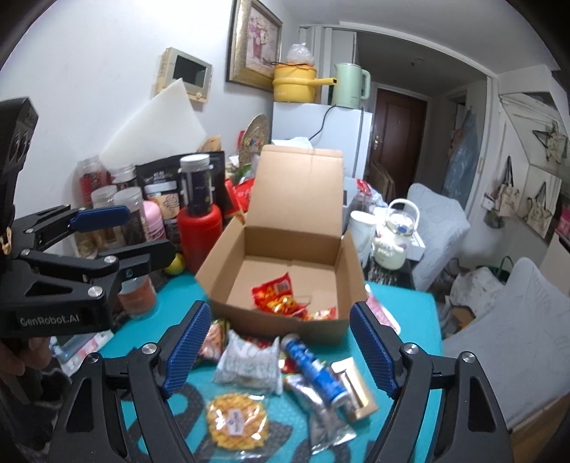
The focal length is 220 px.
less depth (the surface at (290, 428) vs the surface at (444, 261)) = surface at (290, 428)
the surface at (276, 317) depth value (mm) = 311
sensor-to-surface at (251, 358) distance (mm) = 272
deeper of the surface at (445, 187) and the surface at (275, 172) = surface at (445, 187)
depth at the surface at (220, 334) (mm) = 316
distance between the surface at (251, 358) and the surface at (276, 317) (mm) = 72
